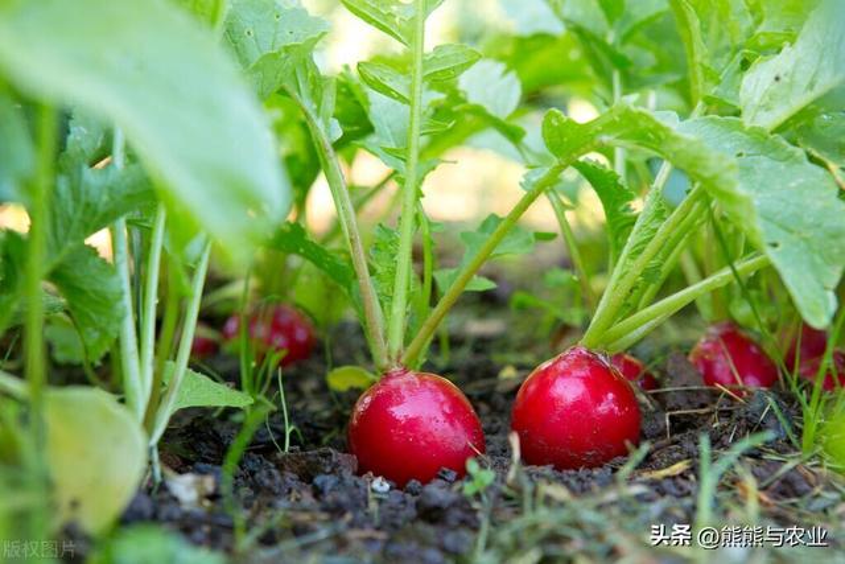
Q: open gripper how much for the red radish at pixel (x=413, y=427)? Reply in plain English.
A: It measures about 3.0 cm.
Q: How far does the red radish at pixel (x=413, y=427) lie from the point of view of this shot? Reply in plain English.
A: Roughly 33.5 cm from the viewpoint.
